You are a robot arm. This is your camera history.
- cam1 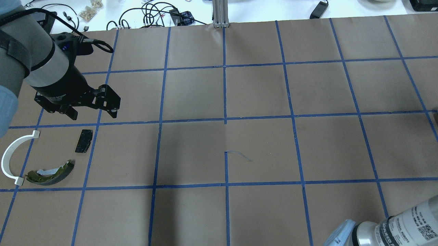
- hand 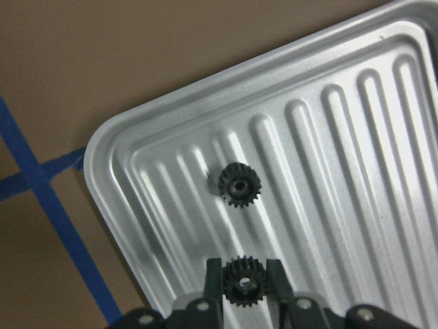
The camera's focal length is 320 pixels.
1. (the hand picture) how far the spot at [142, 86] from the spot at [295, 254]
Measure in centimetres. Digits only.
12.4
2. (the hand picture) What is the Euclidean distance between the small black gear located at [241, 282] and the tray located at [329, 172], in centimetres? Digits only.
7.5
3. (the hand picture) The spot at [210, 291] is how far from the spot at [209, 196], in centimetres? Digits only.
5.4
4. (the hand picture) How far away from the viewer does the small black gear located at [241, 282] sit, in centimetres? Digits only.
15.8
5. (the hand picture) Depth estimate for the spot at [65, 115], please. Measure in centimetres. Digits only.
15.5
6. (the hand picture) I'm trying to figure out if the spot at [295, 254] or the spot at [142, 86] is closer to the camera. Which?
spot at [142, 86]
